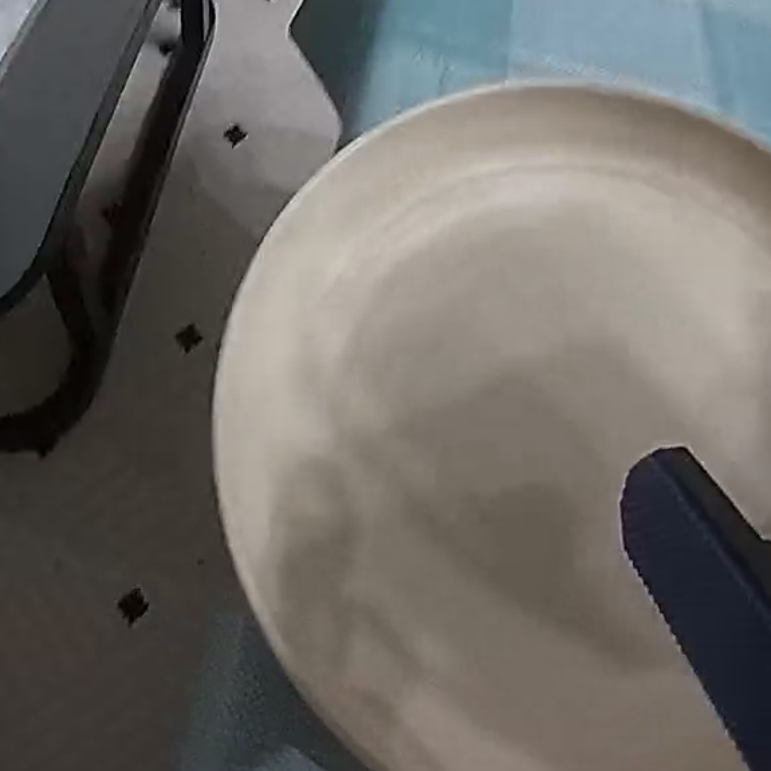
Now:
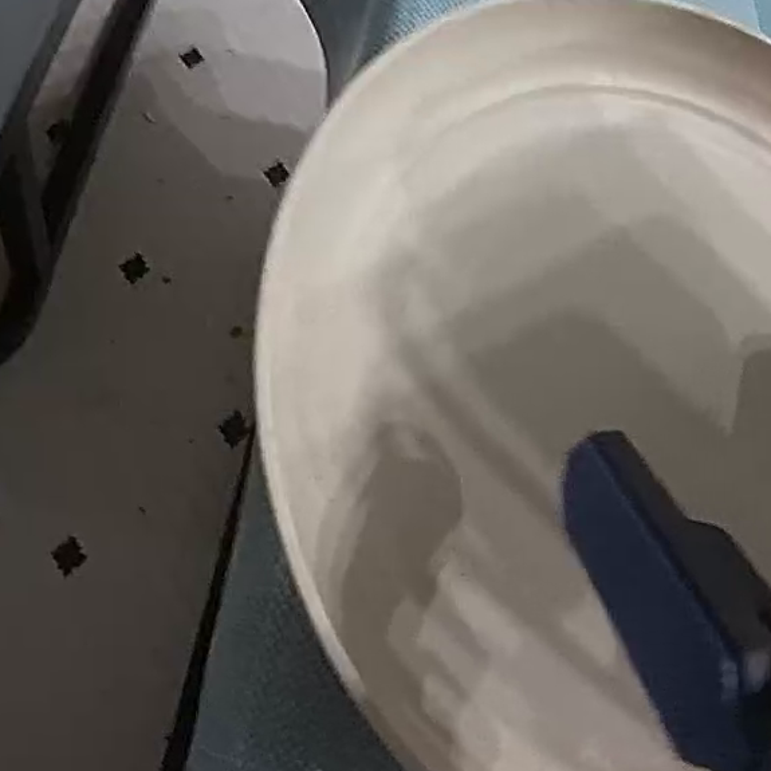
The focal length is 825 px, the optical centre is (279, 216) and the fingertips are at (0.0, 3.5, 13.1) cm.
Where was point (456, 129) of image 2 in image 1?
[402, 220]
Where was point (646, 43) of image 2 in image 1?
[584, 125]
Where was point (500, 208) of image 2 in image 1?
[443, 289]
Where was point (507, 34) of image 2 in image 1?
[451, 130]
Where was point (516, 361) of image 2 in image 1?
[453, 427]
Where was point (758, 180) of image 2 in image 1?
[687, 237]
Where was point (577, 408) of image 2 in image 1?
[510, 468]
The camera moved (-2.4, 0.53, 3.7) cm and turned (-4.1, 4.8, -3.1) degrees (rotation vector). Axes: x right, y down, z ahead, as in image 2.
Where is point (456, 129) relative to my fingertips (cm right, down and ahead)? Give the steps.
Same point in image 1: (402, 220)
Lens distortion: small
With the camera's turn undone = (402, 220) rotated by (4.1, -4.8, 3.1) degrees = (333, 166)
Shift in x = 333 − 456 = -123 px
Pixels from centre = 333 − 279 = 54 px
Depth = (focal length × move right − pixels from centre × move ahead) ÷ shift = (825 × (-2.4) − 54 × 3.7) ÷ (-123) = (-1980 − 199.8) ÷ (-123) = -2179.8 ÷ (-123) = 17.7 cm
Right of the camera = (x − centre x) × depth ÷ focal length = (456 − 279) × 17.7 ÷ 825 = 3.8 cm
Down from the camera = (y − centre y) × depth ÷ focal length = (129 − 216) × 17.7 ÷ 825 = -1.9 cm
Offset = (right, down, depth) − fingertips = (3.8, -1.9, 17.7) − (0.0, 3.5, 13.1) = (3.8, -5.4, 4.6) cm
Is that point where the fingertips would close? no
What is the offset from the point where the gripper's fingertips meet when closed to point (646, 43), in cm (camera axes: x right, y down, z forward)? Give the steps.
Same point in image 1: (584, 125)
Lens distortion: too large to triangulate
Depth by eye ≈ 18.3 cm
Right of the camera ≈ 8.9 cm
Down from the camera ≈ -4.2 cm
Offset = (right, down, depth) − fingertips = (8.9, -4.2, 18.3) − (0.0, 3.5, 13.1) = (8.9, -7.7, 5.2) cm
Is that point where the fingertips would close? no
